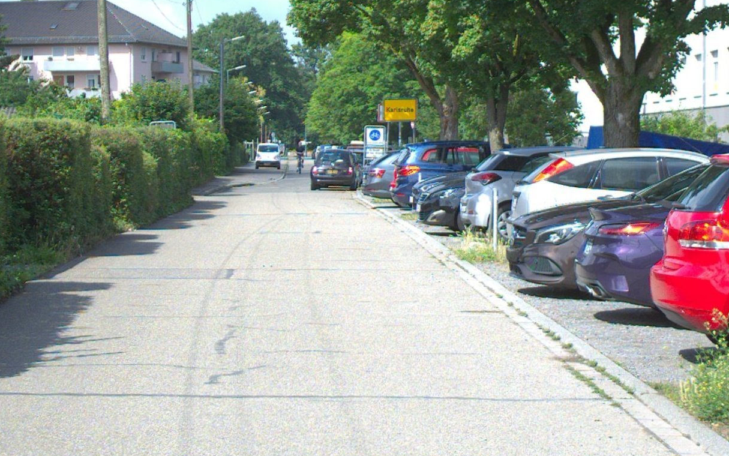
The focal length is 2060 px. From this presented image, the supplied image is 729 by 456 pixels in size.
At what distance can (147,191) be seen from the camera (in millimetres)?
35261

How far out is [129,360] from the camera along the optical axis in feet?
46.4

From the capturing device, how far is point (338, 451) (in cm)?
1023

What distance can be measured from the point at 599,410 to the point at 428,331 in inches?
185

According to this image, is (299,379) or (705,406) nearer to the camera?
(705,406)

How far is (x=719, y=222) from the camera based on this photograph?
13643mm

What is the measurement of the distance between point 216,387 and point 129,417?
143cm

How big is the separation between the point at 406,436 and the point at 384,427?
32 centimetres

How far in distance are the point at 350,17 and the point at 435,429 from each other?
43852 millimetres

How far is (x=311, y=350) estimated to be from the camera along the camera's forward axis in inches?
592

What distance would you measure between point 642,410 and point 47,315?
23.6ft

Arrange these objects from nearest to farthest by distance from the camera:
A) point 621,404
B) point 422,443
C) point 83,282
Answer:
point 422,443 < point 621,404 < point 83,282

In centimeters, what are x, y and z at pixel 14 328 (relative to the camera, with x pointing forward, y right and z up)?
(1637, -279, -80)

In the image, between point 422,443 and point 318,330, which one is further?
point 318,330

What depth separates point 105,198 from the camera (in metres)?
28.2

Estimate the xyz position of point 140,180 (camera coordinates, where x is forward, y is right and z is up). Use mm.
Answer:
(34958, -3830, 803)

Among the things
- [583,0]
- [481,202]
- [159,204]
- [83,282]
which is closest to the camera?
[83,282]

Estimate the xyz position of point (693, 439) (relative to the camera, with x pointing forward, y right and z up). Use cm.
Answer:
(1080, 172, -110)

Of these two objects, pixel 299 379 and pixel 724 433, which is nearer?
pixel 724 433

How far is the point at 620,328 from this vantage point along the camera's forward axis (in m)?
17.1

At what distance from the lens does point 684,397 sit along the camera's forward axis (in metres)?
12.3

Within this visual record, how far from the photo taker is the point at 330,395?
12.5m

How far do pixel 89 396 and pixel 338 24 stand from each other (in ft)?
142
